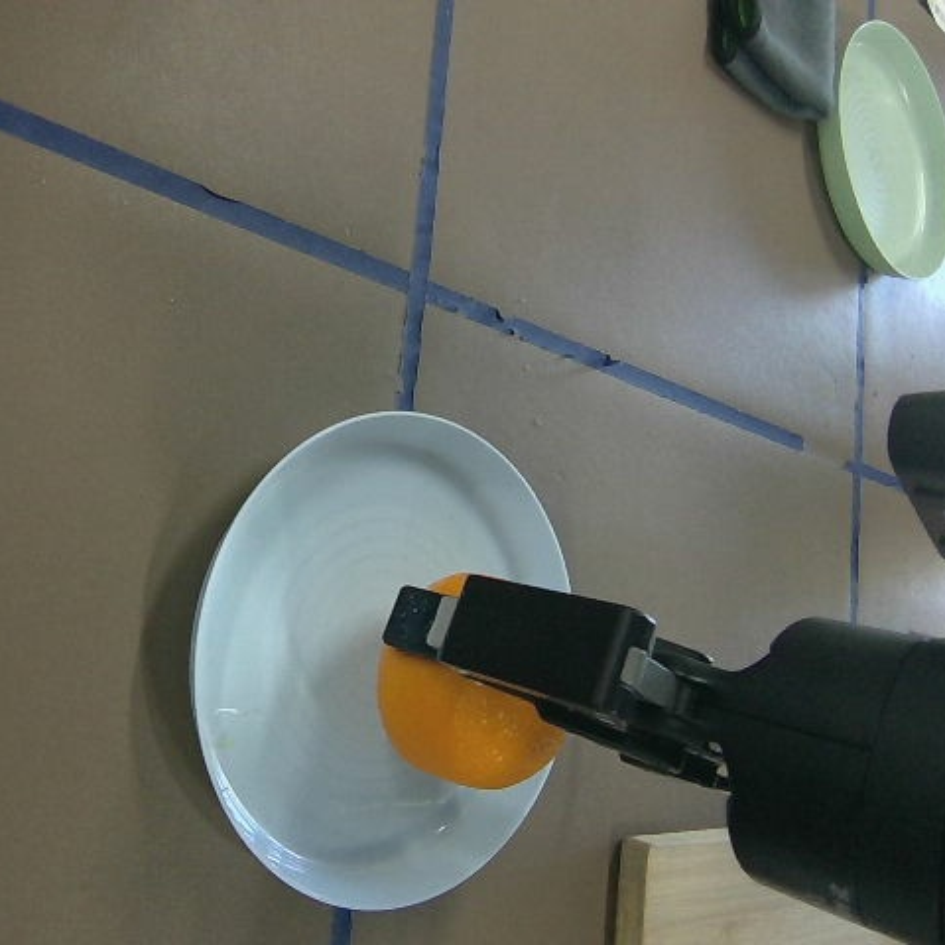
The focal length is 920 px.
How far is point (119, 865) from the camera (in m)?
0.300
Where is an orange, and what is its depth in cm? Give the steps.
Pixel: (469, 745)
Opposite edges: (381, 694), (543, 765)
Size in pixels = √((543 - 381)² + (765 - 694)²) = 177 px
True size ≈ 5.9 cm
Depth = focal length × true size / size in pixels = 920 × 5.9 / 177 = 30.7 cm
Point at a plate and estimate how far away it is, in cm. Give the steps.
Pixel: (302, 630)
Opposite edges: (352, 908), (400, 412)
Size in pixels = √((400 - 352)² + (908 - 412)²) = 498 px
True size ≈ 18.7 cm
Depth = focal length × true size / size in pixels = 920 × 18.7 / 498 = 34.5 cm
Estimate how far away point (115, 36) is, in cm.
31.7
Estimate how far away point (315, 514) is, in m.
0.351
